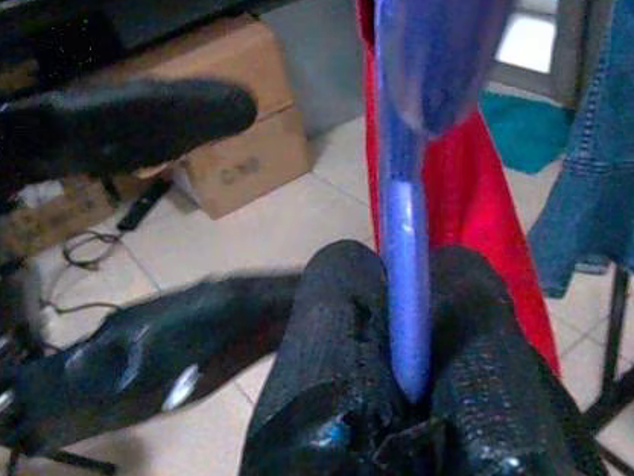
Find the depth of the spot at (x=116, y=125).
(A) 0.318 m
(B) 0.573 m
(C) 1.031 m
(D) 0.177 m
(D)
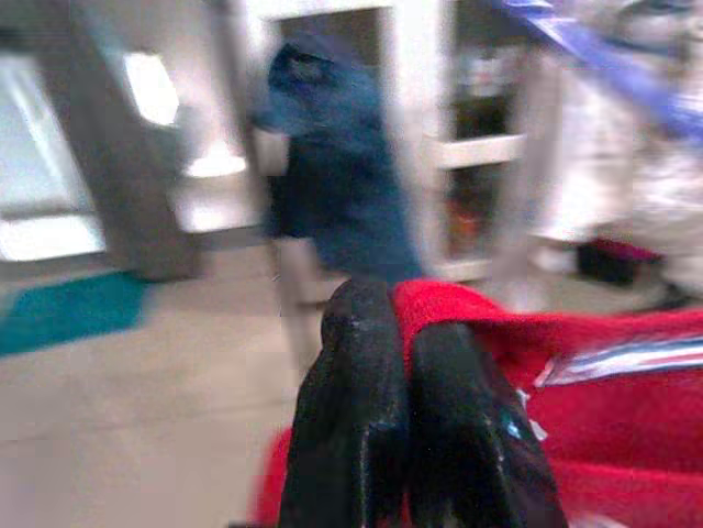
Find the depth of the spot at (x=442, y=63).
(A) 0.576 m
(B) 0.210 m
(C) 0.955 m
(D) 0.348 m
(C)
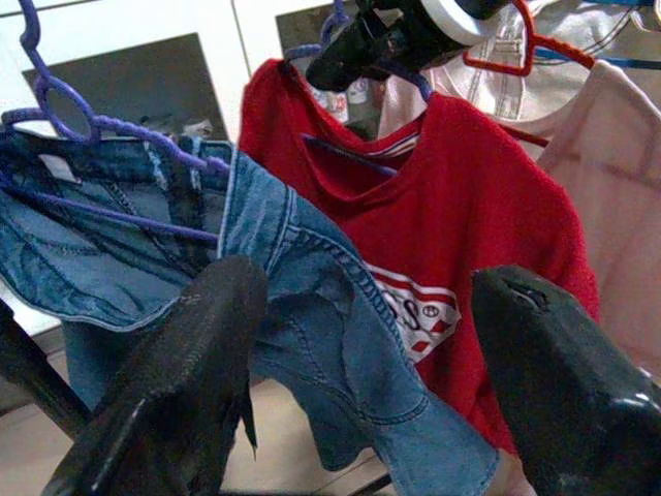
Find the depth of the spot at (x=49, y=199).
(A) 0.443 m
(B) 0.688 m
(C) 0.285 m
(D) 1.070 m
(C)
